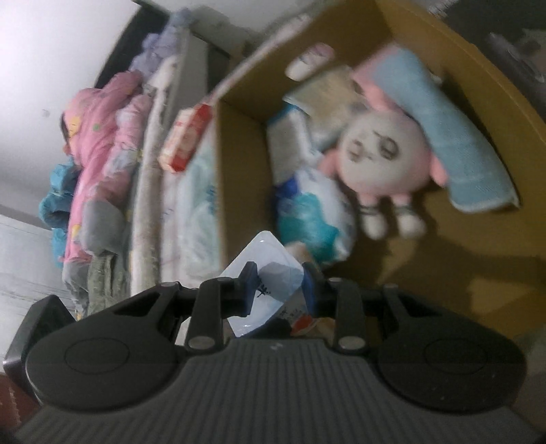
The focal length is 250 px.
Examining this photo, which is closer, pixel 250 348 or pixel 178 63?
pixel 250 348

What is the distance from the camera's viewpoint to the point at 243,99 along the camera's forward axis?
380 mm

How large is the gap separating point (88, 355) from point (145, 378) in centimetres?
1.7

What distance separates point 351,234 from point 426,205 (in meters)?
0.09

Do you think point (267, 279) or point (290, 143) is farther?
point (290, 143)

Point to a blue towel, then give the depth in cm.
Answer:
(454,143), 17.0 cm

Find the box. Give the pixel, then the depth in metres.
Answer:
(238,143), 0.358 metres

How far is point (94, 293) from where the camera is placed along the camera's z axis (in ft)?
2.44

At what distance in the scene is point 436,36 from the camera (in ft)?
0.53

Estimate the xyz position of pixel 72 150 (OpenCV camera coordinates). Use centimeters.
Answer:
(-146.5, -42.3, 135.2)

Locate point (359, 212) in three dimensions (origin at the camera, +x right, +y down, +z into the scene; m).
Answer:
(0.091, 0.003, 0.277)

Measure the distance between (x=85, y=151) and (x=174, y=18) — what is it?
1.10 meters

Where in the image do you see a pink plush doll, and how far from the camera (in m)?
(379, 153), 0.217 m

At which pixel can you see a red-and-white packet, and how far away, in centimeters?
[186, 136], 60.8 centimeters

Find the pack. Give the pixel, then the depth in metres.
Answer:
(269, 259), 0.138 metres

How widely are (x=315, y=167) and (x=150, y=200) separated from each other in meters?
0.55

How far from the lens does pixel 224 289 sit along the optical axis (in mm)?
96

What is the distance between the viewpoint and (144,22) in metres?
1.32

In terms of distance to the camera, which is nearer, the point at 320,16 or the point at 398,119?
the point at 398,119

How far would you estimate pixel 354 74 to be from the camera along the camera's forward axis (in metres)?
0.31

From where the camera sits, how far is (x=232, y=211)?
0.941ft

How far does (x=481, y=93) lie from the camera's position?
0.15m

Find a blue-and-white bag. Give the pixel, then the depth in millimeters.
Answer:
[313,212], 278 millimeters
